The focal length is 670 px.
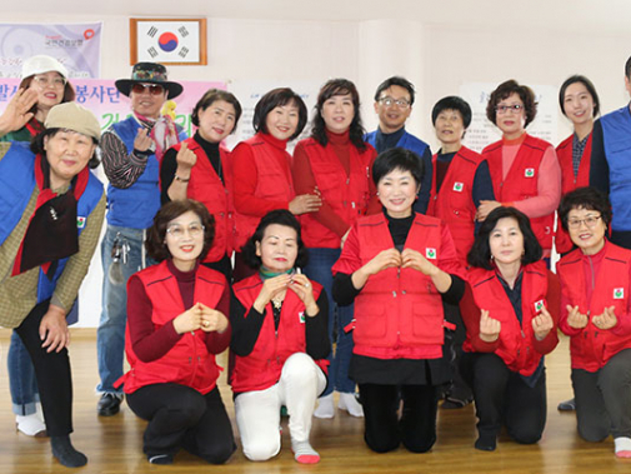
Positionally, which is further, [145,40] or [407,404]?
[145,40]

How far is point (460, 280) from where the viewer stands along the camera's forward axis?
2.53 m

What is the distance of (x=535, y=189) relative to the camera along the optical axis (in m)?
3.12

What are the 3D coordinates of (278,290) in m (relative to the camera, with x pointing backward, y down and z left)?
(-2.49, 0.20, 0.14)

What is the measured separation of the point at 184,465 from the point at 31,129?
4.65 ft

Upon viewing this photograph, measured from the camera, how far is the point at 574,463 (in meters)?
2.43

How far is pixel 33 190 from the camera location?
236 cm

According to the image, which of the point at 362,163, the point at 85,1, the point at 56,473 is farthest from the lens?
the point at 85,1

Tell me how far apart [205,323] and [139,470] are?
575 millimetres

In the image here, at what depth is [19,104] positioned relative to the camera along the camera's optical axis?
2.26 meters

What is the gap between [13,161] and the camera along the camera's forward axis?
235 centimetres

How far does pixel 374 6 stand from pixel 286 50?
80cm

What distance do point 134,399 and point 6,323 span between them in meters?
0.52

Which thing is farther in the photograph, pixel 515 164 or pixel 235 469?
pixel 515 164

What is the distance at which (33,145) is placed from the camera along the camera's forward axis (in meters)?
2.40

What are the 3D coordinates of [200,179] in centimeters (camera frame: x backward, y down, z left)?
(-285, -24, 49)

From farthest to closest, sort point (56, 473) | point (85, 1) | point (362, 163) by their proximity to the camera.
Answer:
point (85, 1) > point (362, 163) > point (56, 473)

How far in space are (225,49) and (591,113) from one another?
118 inches

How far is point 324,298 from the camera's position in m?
2.68

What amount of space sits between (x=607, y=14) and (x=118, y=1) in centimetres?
359

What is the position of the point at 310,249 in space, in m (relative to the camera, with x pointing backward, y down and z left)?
(-2.97, 0.06, 0.02)

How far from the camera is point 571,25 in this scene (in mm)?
5259
